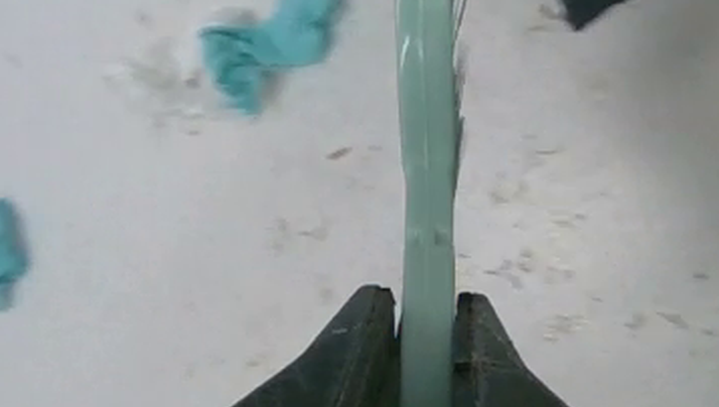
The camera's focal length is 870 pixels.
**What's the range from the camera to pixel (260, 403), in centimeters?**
Estimated at 9.4 cm.

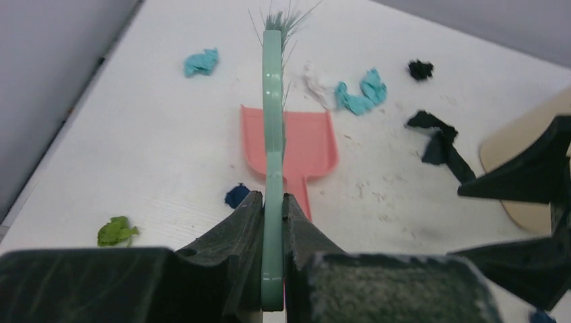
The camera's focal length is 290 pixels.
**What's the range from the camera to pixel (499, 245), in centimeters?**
Estimated at 24.3 cm.

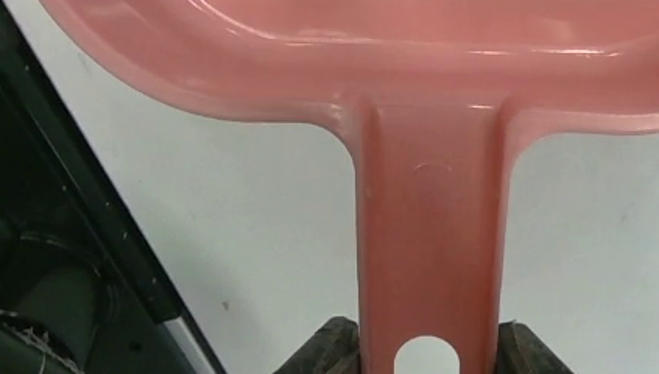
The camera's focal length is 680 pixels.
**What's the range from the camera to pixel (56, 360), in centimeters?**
Estimated at 24.1 cm.

